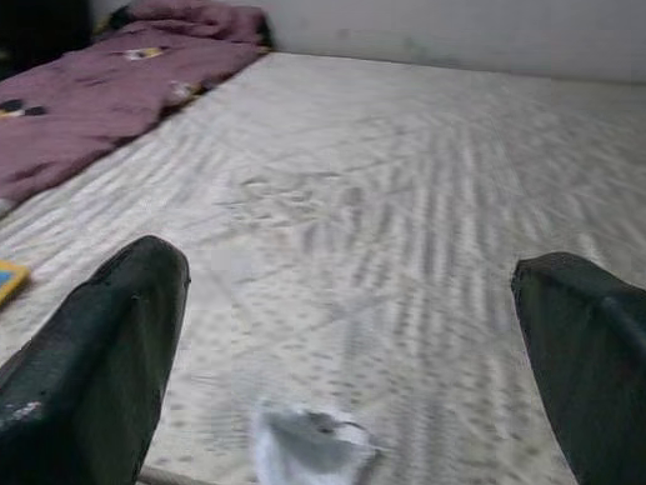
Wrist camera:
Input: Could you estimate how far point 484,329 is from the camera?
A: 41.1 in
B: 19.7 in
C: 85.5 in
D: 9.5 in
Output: B: 19.7 in
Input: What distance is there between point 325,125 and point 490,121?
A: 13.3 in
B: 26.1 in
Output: A: 13.3 in
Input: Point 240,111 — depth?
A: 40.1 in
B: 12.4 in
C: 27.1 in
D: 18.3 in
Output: A: 40.1 in
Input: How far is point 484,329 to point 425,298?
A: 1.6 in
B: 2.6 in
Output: B: 2.6 in
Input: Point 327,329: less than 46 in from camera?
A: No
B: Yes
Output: B: Yes
